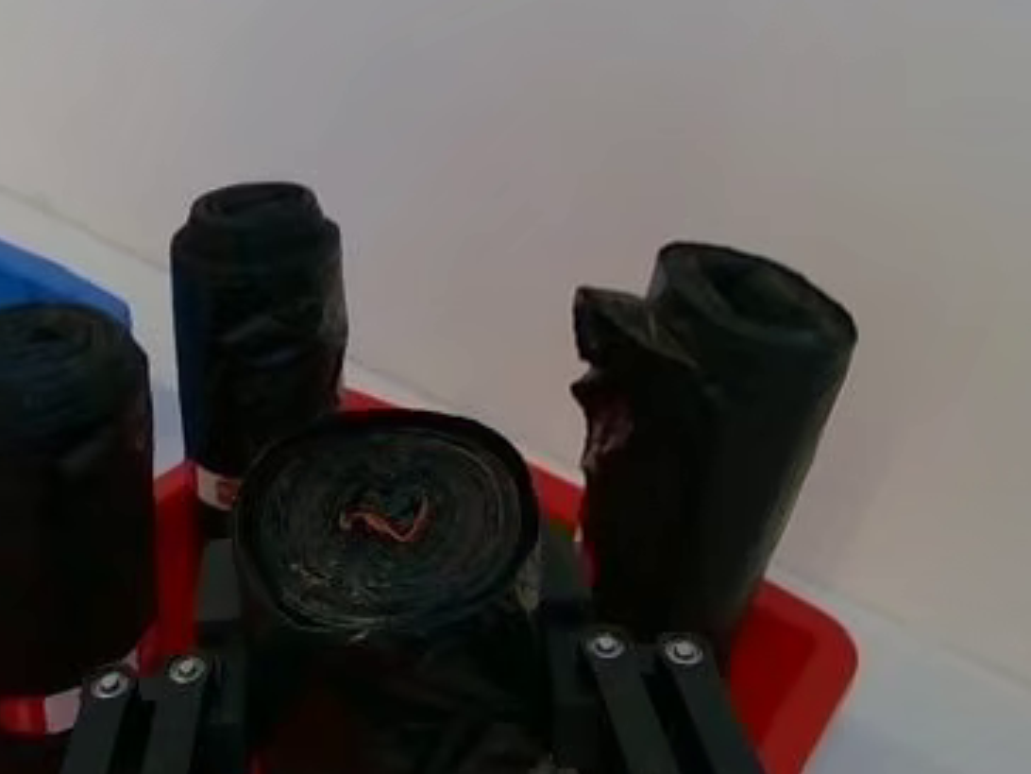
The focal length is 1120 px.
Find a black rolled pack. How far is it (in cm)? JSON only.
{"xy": [386, 593], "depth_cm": 13.9}
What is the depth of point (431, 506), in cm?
14.9
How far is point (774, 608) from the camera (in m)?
0.280
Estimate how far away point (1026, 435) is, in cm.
32.4
